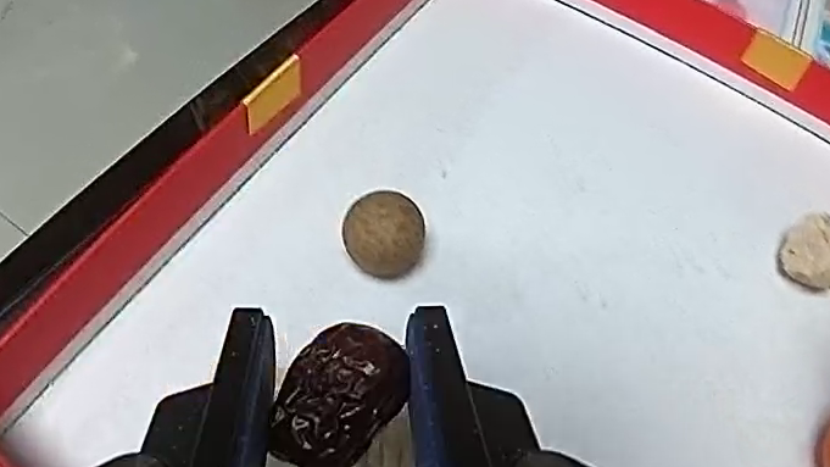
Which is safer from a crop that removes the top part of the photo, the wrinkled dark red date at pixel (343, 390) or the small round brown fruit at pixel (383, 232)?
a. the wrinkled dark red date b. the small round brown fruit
a.
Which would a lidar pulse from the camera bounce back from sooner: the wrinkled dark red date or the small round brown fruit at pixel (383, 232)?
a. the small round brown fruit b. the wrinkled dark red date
b.
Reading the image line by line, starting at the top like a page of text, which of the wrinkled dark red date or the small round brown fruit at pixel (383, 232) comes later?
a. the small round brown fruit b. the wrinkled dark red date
b.
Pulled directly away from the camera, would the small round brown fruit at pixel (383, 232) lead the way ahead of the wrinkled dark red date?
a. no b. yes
b.
